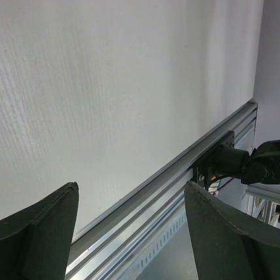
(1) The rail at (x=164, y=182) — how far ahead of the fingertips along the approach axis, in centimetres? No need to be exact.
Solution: 16 cm
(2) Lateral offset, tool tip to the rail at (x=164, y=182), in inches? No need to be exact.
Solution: Right 2 in
